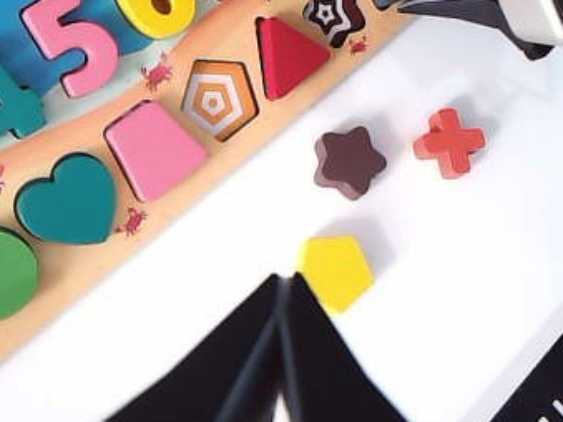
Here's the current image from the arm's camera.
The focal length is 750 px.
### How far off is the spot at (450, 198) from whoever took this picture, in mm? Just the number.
346

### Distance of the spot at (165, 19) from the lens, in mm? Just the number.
284

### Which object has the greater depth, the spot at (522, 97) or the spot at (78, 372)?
spot at (522, 97)

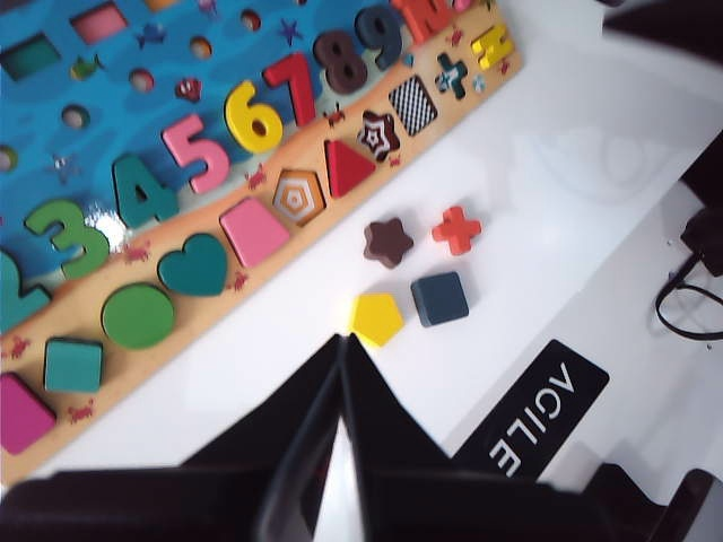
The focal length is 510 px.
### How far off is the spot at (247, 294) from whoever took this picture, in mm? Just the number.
282

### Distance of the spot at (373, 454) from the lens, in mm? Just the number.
70

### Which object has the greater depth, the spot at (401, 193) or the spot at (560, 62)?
spot at (560, 62)

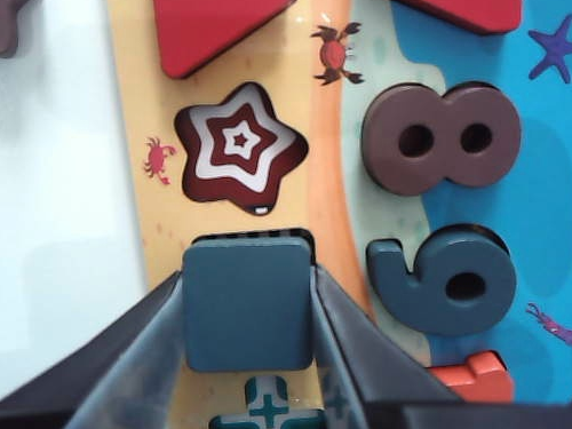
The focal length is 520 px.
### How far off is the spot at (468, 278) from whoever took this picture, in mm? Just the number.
149

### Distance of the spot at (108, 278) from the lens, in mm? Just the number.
146

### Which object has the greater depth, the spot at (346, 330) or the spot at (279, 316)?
spot at (279, 316)

